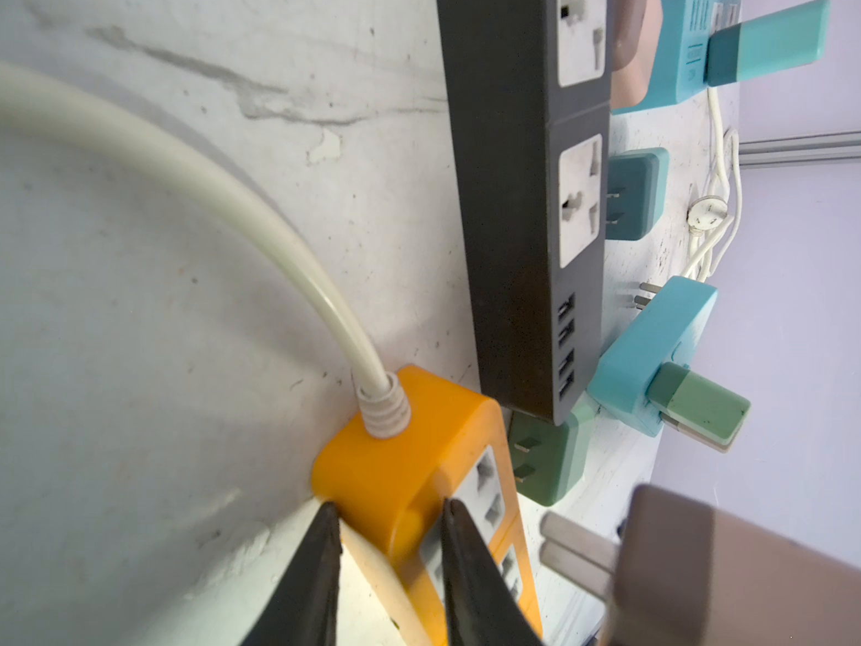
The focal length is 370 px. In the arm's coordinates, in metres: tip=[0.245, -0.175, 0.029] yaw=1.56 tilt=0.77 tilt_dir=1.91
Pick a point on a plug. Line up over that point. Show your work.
Plug: pixel (760, 577)
Where the gripper would land: (390, 527)
Error right in the image ≈ 0.027 m
Error up in the image ≈ 0.015 m (measured in the arm's xy plane; from this camera angle, the point appears below the landing spot)
Image right, in the arm's axes = (cos(yaw), sin(yaw)) = (cos(1.56), sin(1.56)) = (0.011, 1.000)
Image up, in the arm's axes = (-sin(yaw), cos(yaw)) = (-1.000, 0.011)
Move = error right × image right + error up × image up = 0.027 × (0.011, 1.000) + 0.015 × (-1.000, 0.011) = (-0.015, 0.027) m
New position = tip + move = (0.245, -0.175) + (-0.015, 0.027) = (0.230, -0.148) m
Distance to move = √((-0.015)² + 0.027²) = 0.031 m
Lined up already (within 0.02 m)? 0.031 ≥ 0.02, so no
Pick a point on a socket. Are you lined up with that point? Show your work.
Socket: pixel (405, 461)
Where the gripper would land: (390, 527)
Error right in the image ≈ 0.004 m
Error up in the image ≈ 0.016 m
Image right, in the arm's axes = (cos(yaw), sin(yaw)) = (cos(1.56), sin(1.56)) = (0.011, 1.000)
Image up, in the arm's axes = (-sin(yaw), cos(yaw)) = (-1.000, 0.011)
Move = error right × image right + error up × image up = 0.004 × (0.011, 1.000) + 0.016 × (-1.000, 0.011) = (-0.016, 0.004) m
New position = tip + move = (0.245, -0.175) + (-0.016, 0.004) = (0.229, -0.171) m
Distance to move = √((-0.016)² + 0.004²) = 0.016 m
Lined up (within 0.02 m)? 0.016 < 0.02, so yes
